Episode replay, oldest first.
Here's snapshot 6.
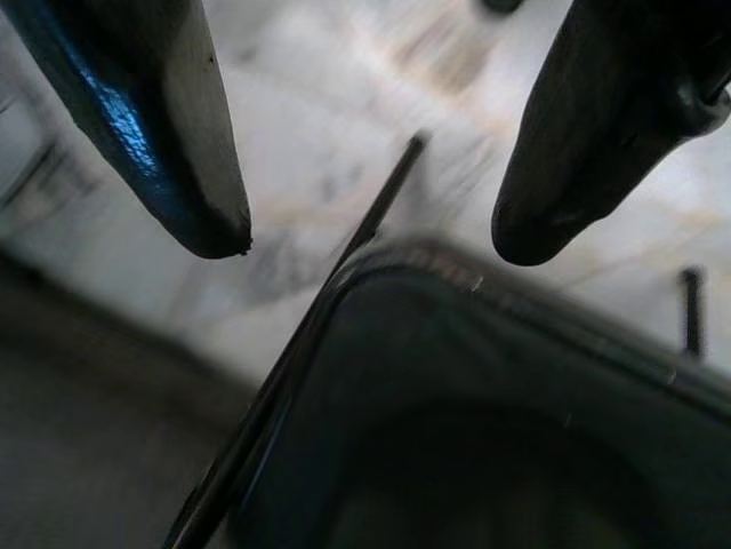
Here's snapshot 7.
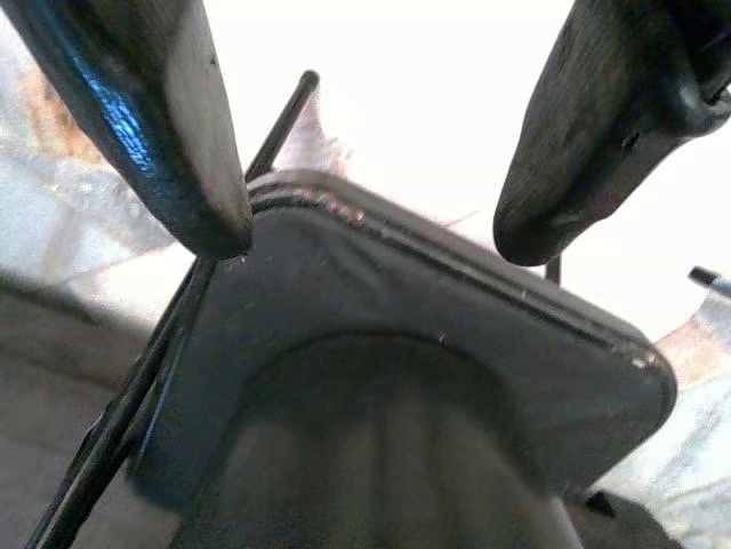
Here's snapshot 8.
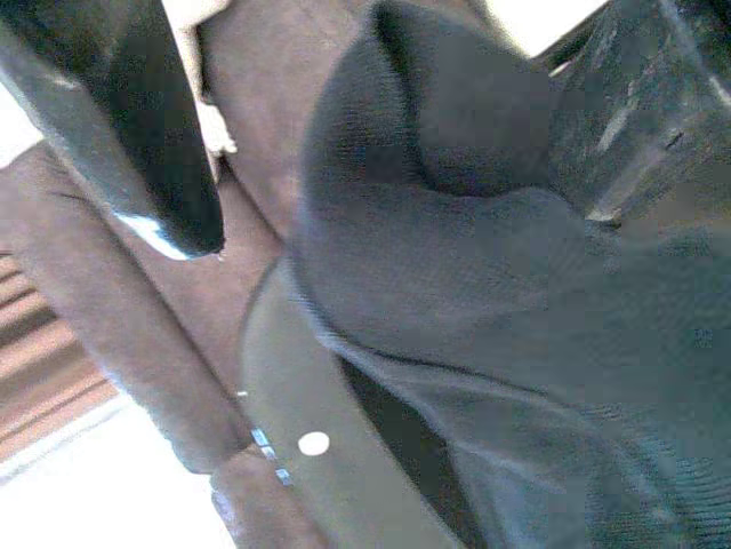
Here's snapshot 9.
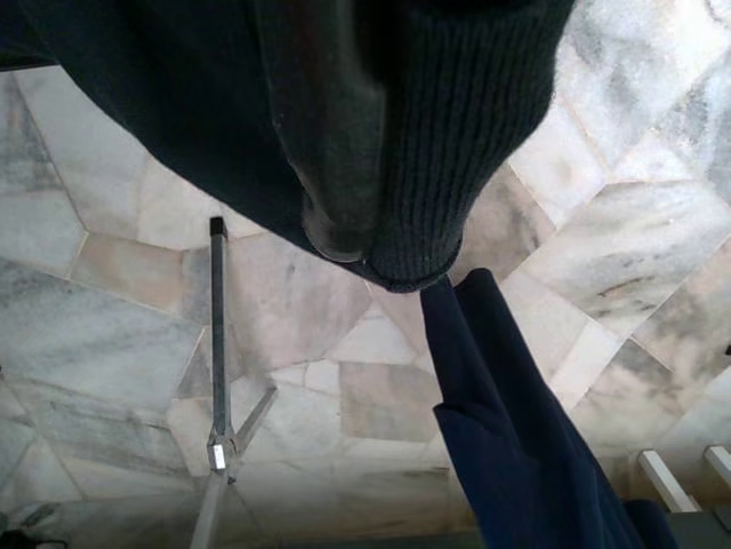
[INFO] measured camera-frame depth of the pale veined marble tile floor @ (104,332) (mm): 888
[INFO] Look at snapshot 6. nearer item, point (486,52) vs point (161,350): point (486,52)
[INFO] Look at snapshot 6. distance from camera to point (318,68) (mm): 639
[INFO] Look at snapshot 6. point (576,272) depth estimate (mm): 634
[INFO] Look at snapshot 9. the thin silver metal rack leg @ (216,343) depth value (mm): 693
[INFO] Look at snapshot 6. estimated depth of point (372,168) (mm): 665
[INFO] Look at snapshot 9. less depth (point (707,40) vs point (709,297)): point (707,40)
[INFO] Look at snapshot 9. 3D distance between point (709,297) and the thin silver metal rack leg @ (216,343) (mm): 982
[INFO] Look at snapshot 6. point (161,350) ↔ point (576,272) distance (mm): 668
